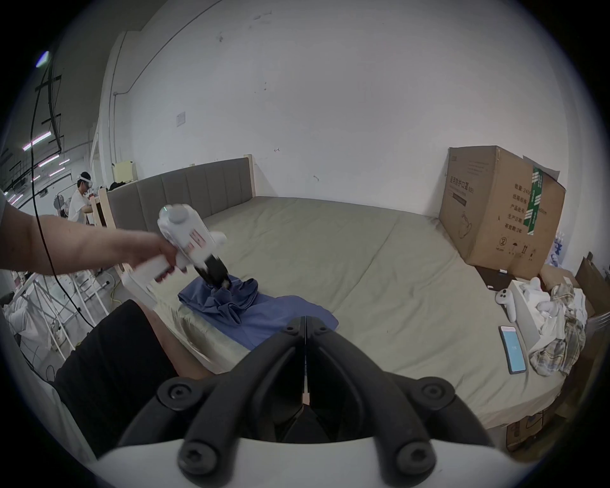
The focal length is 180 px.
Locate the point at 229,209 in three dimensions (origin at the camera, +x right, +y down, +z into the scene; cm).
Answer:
(-54.5, -25.1, 121.4)

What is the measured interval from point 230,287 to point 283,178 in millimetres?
1181

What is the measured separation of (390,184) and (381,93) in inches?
25.04

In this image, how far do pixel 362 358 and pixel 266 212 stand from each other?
109.2 centimetres

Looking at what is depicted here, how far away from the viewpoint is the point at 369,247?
2.241 ft

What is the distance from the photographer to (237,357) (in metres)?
0.315

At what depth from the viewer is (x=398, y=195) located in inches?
43.47

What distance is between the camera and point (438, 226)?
0.886 metres

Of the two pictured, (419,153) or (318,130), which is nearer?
(419,153)

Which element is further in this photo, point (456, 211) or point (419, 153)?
point (419, 153)

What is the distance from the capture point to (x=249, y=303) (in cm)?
39.5

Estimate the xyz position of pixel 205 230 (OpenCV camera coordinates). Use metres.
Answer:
(-0.191, -0.026, 0.314)

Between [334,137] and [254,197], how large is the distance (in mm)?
816

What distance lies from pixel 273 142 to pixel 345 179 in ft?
2.144

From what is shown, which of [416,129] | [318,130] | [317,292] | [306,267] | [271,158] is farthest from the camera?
[271,158]

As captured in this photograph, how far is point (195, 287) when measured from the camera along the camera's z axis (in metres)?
0.404

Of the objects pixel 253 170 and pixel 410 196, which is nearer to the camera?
pixel 410 196

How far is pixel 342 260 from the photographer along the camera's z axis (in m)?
0.605

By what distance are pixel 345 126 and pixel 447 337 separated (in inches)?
49.50

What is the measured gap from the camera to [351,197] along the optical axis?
1.250 m

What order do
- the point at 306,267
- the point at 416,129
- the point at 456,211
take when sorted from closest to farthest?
the point at 306,267
the point at 456,211
the point at 416,129

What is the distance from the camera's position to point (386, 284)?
491mm

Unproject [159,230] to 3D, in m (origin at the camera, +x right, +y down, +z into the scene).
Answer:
(-0.814, -0.077, 0.793)
